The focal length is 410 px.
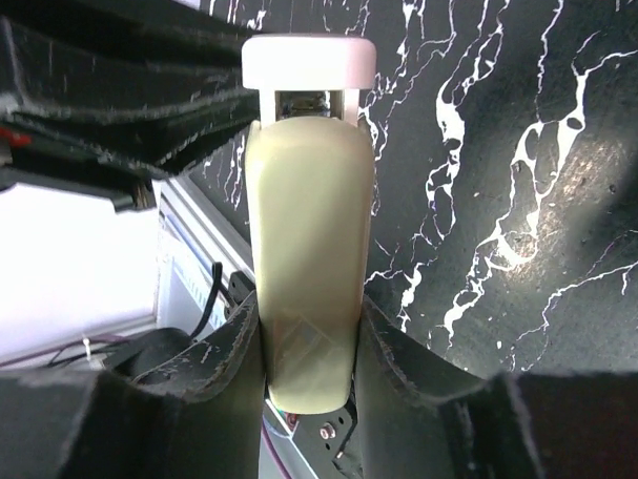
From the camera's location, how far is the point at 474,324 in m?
0.241

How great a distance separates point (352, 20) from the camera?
274 mm

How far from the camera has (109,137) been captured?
143 mm

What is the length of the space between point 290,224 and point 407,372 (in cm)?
4.0

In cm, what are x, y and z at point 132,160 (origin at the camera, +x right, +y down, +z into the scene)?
(-7.1, -3.0, 15.6)

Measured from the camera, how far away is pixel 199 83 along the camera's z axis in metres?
0.147

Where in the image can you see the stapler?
(310, 255)

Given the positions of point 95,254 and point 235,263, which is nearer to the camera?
point 235,263

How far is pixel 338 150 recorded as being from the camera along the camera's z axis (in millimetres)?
86

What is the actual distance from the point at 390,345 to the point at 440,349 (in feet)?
0.612

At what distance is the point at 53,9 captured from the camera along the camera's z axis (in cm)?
12.4

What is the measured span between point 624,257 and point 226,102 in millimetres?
182

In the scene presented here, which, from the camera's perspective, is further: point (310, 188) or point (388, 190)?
point (388, 190)

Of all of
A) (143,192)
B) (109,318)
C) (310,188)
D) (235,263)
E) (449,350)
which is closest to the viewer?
(310,188)

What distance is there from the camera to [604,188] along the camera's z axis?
182 mm

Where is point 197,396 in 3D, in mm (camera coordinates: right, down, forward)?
(-18, 23, 58)

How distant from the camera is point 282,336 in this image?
0.365ft

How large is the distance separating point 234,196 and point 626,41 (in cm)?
33.8
